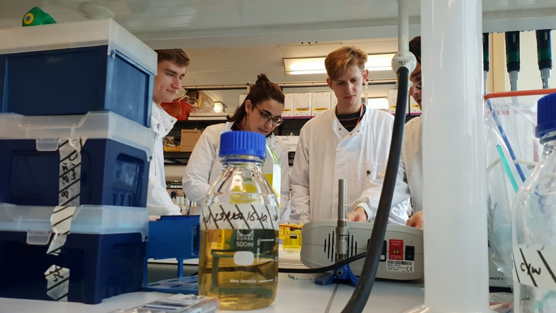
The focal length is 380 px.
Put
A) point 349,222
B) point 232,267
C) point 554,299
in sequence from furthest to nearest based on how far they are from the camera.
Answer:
point 349,222, point 232,267, point 554,299

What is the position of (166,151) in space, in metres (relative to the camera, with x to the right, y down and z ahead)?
(-1.11, -0.05, 3.80)

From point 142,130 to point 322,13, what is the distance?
492 mm

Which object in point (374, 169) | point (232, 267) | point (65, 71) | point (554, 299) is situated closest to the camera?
point (554, 299)

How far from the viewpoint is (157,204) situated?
1324mm

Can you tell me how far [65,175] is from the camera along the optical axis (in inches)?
18.4

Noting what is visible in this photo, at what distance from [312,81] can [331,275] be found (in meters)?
4.36

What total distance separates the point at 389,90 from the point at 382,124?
1685 millimetres

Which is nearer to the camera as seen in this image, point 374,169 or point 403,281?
point 403,281

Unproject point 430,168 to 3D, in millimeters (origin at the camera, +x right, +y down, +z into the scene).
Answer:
(133, 10, 335)

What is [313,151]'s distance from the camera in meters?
1.98

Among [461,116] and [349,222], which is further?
[349,222]

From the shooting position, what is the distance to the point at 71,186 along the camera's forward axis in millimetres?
460

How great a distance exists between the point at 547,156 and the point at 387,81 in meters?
4.07

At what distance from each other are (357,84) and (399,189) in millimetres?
810

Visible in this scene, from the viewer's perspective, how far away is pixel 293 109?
3.54 meters

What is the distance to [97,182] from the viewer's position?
1.48ft

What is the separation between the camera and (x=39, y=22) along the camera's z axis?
0.53 metres

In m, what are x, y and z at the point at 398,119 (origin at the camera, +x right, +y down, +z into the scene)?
(0.13, -0.04, 0.43)

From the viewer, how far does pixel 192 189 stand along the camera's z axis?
2.00 m

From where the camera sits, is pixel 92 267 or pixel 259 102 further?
pixel 259 102

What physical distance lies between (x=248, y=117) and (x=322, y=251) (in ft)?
4.89

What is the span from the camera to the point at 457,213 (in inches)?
12.6
